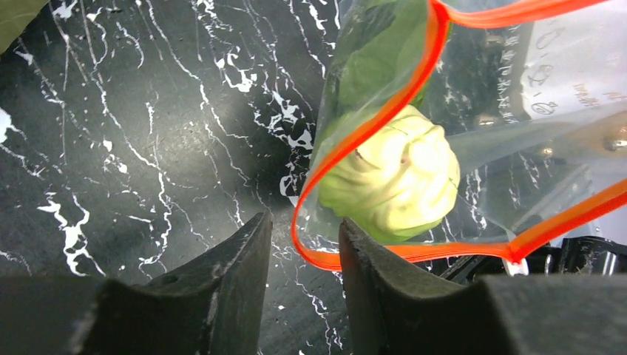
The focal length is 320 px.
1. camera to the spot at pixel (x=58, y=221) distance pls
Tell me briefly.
25 centimetres from the camera.
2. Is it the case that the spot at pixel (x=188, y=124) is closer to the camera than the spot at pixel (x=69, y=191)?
No
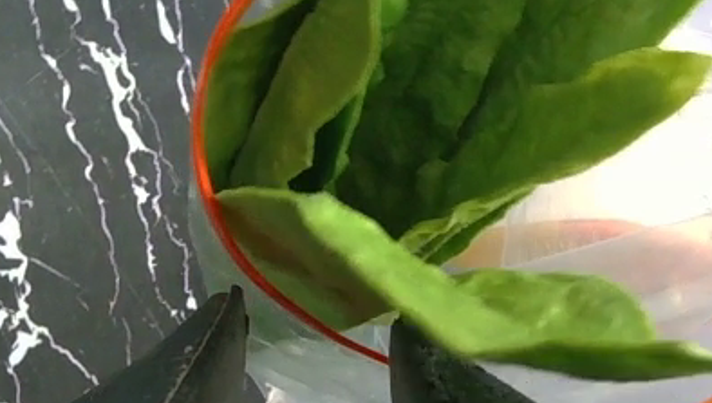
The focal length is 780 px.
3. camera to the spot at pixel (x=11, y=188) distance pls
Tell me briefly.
36 centimetres from the camera.
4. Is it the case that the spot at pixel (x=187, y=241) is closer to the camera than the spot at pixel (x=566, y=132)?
No
